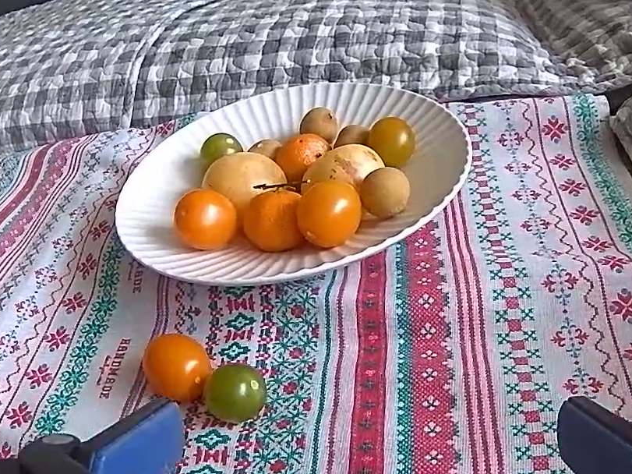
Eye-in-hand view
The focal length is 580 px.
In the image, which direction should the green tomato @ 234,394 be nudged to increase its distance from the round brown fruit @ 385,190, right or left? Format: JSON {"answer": "left"}
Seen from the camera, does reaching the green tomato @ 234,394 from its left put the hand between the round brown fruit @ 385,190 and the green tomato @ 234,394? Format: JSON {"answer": "no"}
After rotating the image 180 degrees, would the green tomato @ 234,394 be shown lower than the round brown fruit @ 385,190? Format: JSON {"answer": "no"}
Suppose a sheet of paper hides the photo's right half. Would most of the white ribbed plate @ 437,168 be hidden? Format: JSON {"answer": "yes"}
